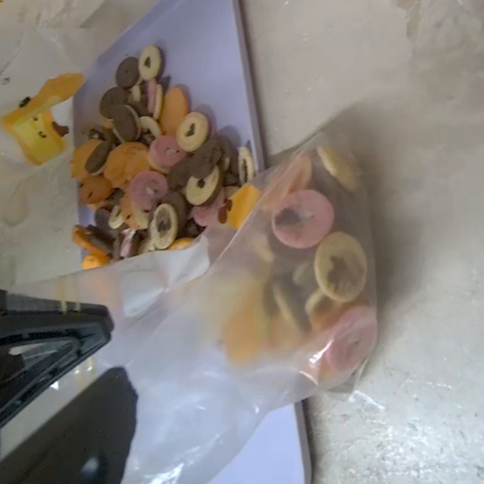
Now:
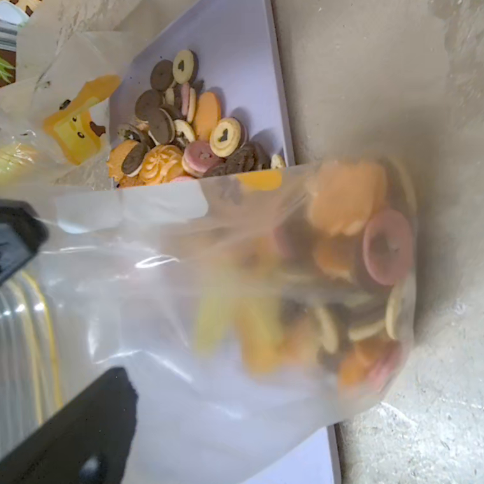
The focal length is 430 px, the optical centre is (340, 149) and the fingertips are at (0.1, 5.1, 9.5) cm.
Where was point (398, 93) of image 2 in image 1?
[364, 82]
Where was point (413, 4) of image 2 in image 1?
out of view
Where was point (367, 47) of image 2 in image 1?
[333, 38]
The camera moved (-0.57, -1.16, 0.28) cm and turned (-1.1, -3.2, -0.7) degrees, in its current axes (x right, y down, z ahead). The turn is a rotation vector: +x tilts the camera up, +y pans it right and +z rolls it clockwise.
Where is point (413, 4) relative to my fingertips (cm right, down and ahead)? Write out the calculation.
In image 1: out of view, so can't triangulate
Depth by eye ≈ 26.0 cm
Right of the camera ≈ 4.4 cm
Down from the camera ≈ -8.1 cm
From the fingertips = (right, down, depth) − fingertips = (4.4, -8.1, 26.0) − (0.1, 5.1, 9.5) = (4.3, -13.2, 16.5) cm
Between the fingers? no
